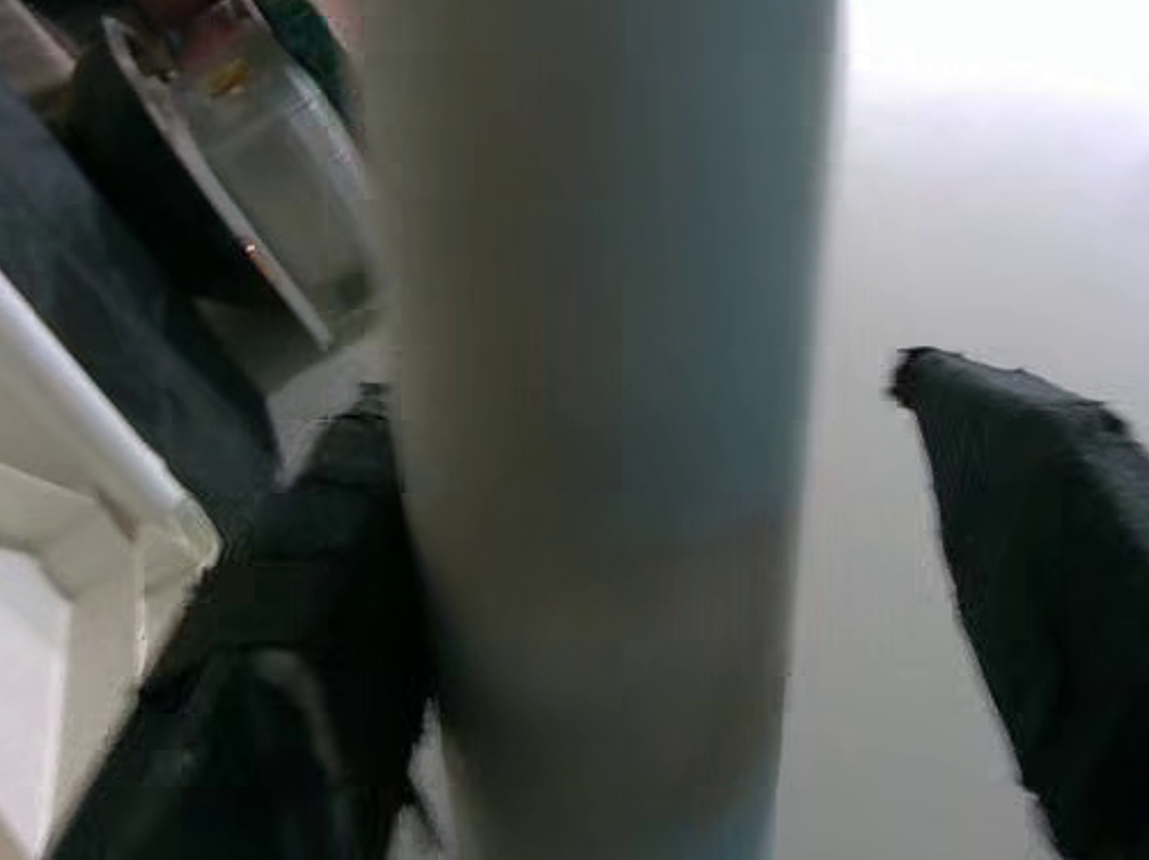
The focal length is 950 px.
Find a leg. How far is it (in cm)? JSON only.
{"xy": [597, 335], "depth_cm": 5.9}
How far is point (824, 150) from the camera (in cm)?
6.3
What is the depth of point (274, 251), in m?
1.036
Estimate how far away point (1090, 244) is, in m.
0.822
